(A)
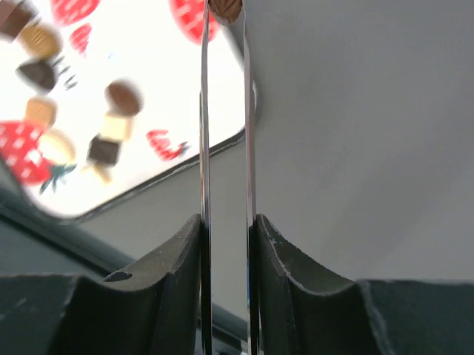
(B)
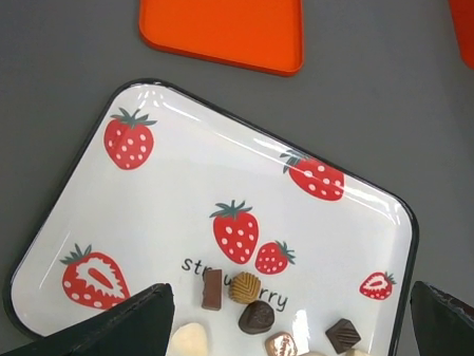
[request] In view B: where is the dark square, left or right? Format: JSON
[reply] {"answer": "right"}
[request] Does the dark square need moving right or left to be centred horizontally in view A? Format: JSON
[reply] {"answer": "right"}
